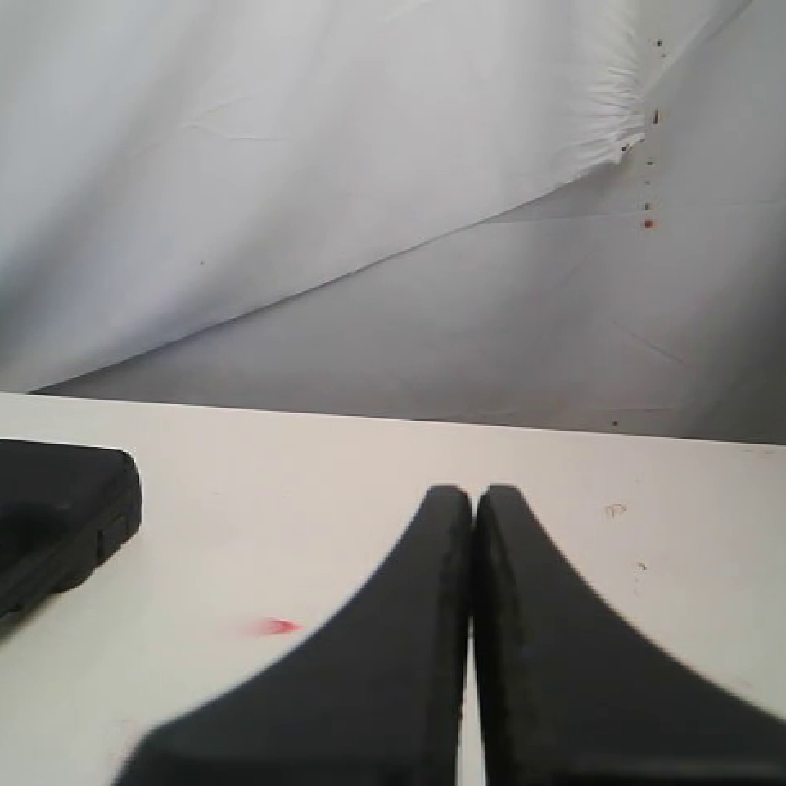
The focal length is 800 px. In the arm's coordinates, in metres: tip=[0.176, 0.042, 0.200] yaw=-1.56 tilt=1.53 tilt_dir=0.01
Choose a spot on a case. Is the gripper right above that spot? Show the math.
Case: pixel (22, 523)
Spot straight below the gripper: below the image
Error right in the image ≈ -0.248 m
Error up in the image ≈ 0.304 m
Image right, in the arm's axes = (cos(yaw), sin(yaw)) = (cos(-1.56), sin(-1.56)) = (0.011, -1.000)
Image up, in the arm's axes = (-sin(yaw), cos(yaw)) = (1.000, 0.011)
Move = error right * image right + error up * image up = -0.248 * (0.011, -1.000) + 0.304 * (1.000, 0.011) = (0.301, 0.251) m
Target = tip + move = (0.176, 0.042) + (0.301, 0.251) = (0.477, 0.293) m
Distance to move = sqrt(0.301^2 + 0.251^2) = 0.392 m
Lined up (within 0.02 m)? 0.392 >= 0.02, so no
